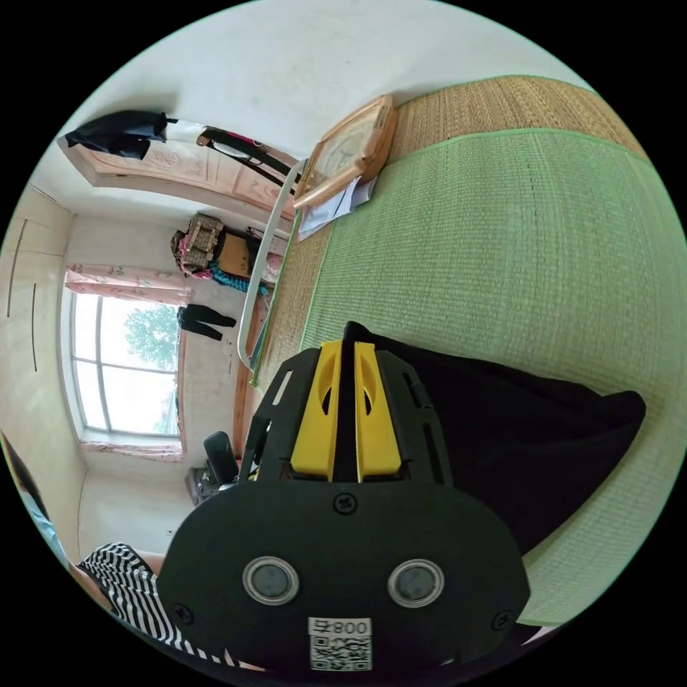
Which is further into the scene, the spot at pixel (283, 411) or the spot at pixel (330, 228)?
Answer:
spot at pixel (330, 228)
Depth check: which is nearer the camera, the spot at pixel (461, 182) or the spot at pixel (211, 289)?
Answer:
spot at pixel (461, 182)
The spot at pixel (499, 290) — depth (inches)? Just the number.
Answer:
7.9
How far away does the spot at pixel (353, 295) sit from the point where this was shot (inches)? Just the number.
Answer:
15.8
Depth of the spot at pixel (255, 400) from the viewer (inches)? Just the number.
Answer:
100.4
Can you estimate how far the spot at pixel (353, 295) is from the spot at pixel (283, 411) (inches)? Just the number.
Answer:
14.0
